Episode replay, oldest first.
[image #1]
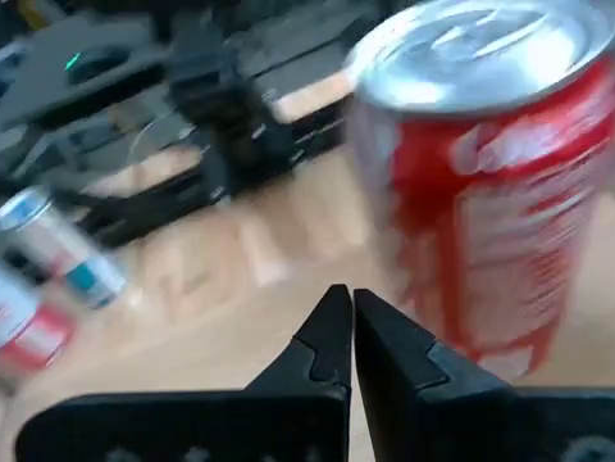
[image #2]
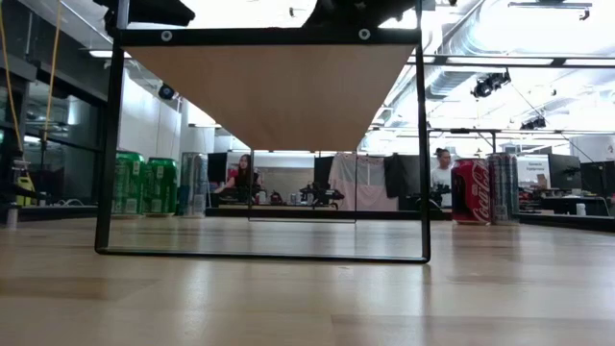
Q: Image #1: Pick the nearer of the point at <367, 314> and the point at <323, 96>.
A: The point at <367, 314>.
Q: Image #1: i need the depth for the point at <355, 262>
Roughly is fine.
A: 217 millimetres.
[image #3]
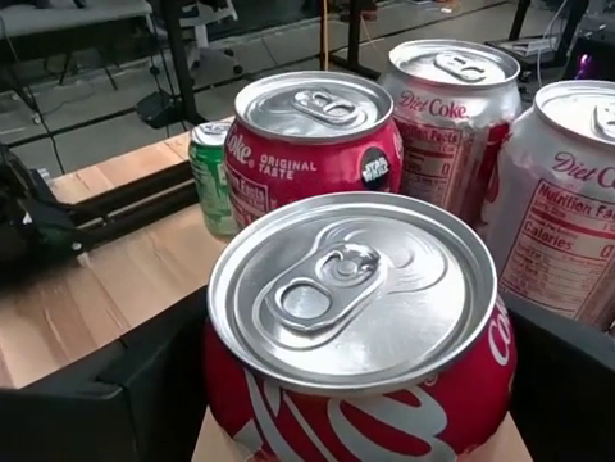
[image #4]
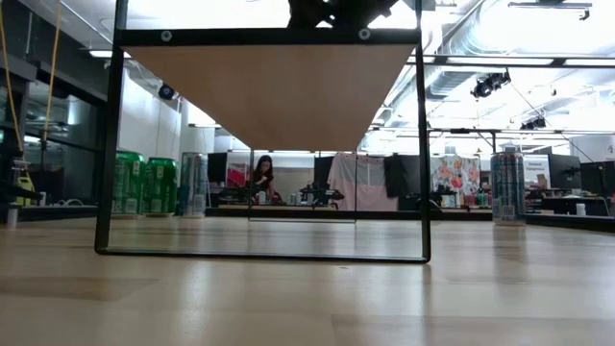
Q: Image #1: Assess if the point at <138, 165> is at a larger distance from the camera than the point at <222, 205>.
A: Yes.
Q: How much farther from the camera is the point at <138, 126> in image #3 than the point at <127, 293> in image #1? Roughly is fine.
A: 1981 millimetres.
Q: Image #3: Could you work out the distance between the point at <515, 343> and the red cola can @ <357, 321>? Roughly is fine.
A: 36 millimetres.
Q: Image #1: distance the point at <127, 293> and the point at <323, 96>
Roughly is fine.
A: 388 millimetres.
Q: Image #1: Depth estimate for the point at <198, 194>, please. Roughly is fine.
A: 526 millimetres.
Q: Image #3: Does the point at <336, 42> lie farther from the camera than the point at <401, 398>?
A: Yes.
